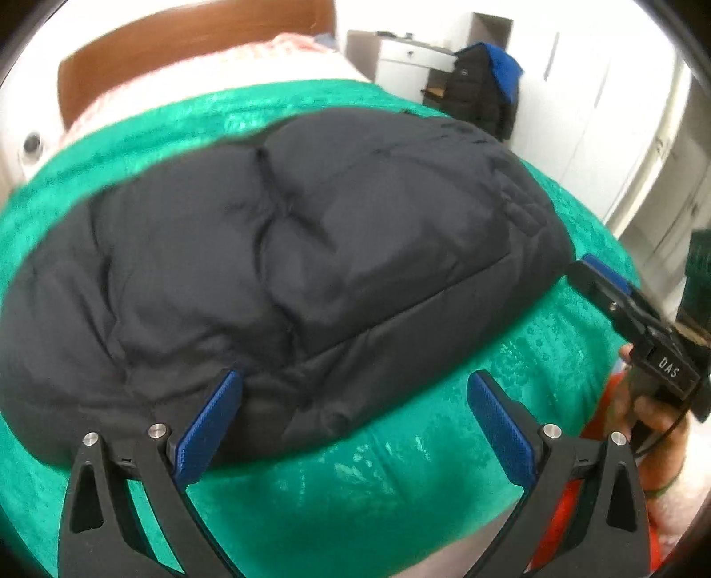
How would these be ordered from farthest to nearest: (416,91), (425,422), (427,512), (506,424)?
(416,91) > (425,422) > (427,512) > (506,424)

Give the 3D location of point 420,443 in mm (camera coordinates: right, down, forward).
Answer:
(38, 84, 136)

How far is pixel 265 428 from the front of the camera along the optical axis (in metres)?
0.113

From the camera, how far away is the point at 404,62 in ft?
4.223

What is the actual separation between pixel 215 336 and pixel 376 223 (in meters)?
0.094

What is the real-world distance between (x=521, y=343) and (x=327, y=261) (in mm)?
163

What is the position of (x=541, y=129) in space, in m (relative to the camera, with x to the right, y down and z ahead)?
(1.394, -1.229, 1.379)

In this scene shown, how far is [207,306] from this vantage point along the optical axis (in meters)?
0.111

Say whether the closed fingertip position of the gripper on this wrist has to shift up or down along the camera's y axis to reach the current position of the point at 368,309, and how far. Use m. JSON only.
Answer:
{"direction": "up", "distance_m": 0.028}

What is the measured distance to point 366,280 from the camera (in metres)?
0.124

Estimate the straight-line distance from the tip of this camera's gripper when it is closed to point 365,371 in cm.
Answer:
0.7

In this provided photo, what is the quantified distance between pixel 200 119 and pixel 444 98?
1573 millimetres

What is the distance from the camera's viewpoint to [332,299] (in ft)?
0.399

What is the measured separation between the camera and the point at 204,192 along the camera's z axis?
144mm

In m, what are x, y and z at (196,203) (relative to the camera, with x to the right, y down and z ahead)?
(-0.094, -0.055, 0.139)

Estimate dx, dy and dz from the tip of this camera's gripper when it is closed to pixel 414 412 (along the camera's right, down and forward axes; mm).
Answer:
(37, 35, 18)

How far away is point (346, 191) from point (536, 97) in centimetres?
226.5

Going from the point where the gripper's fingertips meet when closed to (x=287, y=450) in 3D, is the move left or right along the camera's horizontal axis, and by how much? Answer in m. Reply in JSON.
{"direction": "left", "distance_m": 0.033}

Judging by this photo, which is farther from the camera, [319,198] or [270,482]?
[319,198]

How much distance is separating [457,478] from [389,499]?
4.2 centimetres

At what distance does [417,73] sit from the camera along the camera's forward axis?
138.0cm

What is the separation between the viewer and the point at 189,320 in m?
0.108

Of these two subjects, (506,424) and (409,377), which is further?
(409,377)

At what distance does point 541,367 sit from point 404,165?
0.179 m

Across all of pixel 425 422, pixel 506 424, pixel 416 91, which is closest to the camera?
pixel 506 424

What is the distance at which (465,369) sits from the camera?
0.167m
